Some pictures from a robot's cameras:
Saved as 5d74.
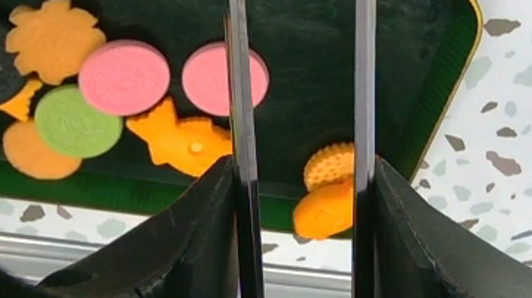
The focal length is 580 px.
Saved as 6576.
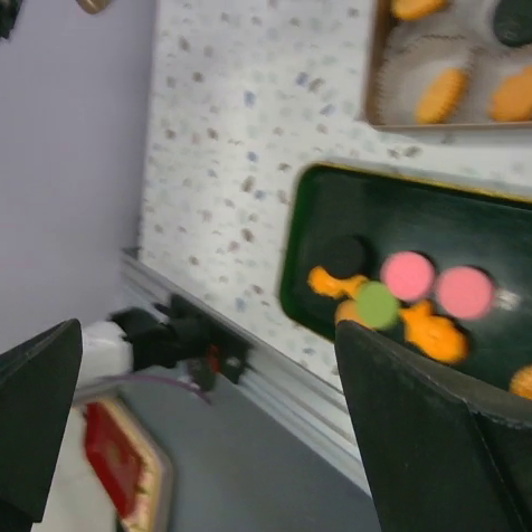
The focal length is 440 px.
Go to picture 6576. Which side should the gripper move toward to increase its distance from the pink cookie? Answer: Left.
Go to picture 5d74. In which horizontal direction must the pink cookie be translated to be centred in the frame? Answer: Right.
